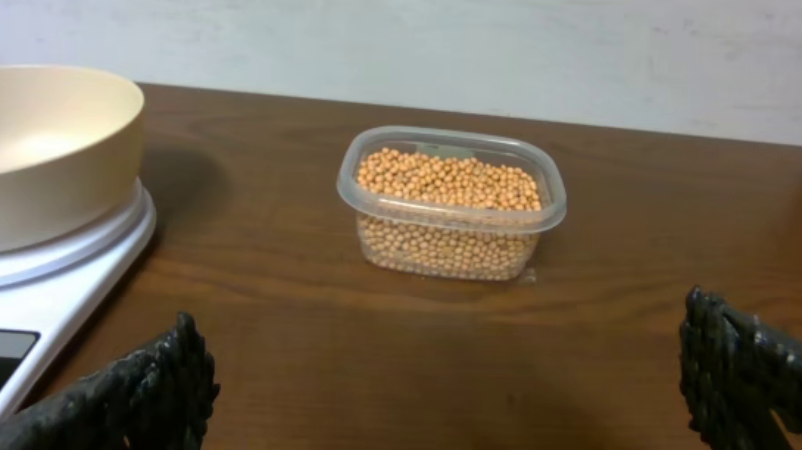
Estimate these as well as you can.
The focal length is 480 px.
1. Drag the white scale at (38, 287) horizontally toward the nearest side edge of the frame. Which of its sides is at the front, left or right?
left
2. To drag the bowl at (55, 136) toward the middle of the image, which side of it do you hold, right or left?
right
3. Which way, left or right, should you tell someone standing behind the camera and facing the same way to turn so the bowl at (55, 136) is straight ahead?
left
